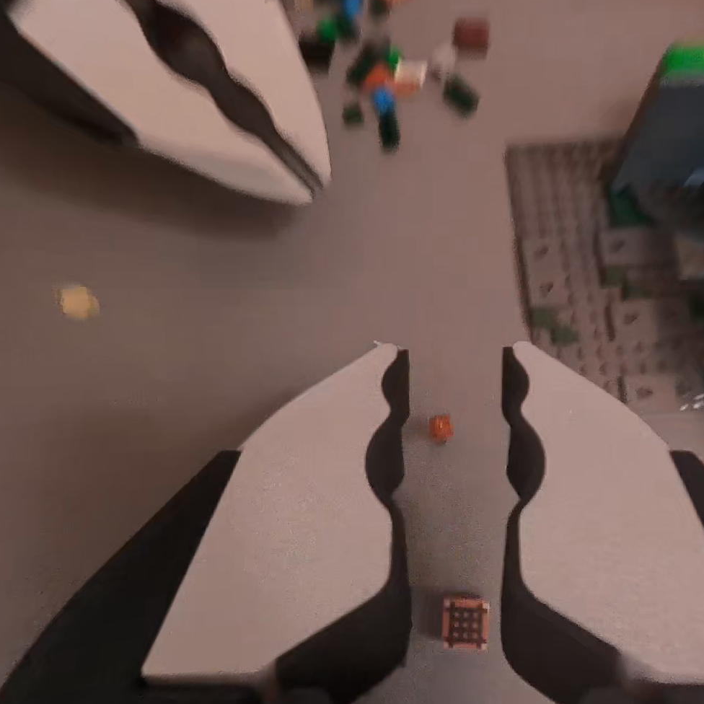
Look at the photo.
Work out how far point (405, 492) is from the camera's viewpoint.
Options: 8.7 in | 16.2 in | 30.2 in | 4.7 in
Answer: 8.7 in
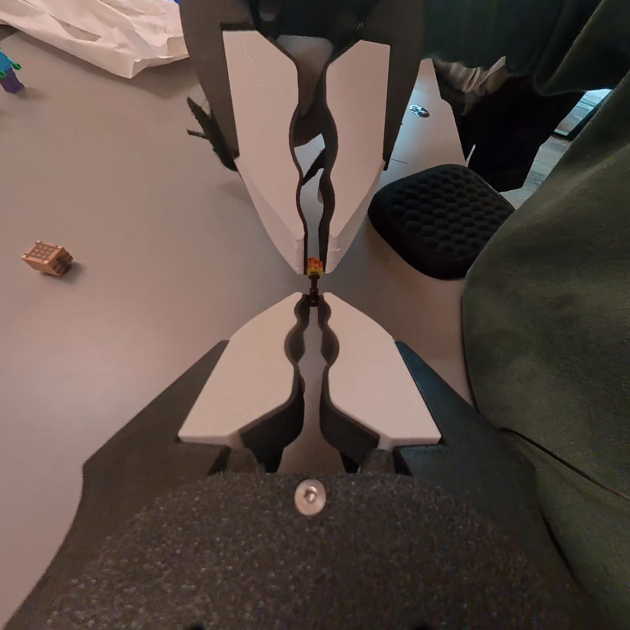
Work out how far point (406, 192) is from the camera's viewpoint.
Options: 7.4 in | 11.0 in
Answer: 11.0 in
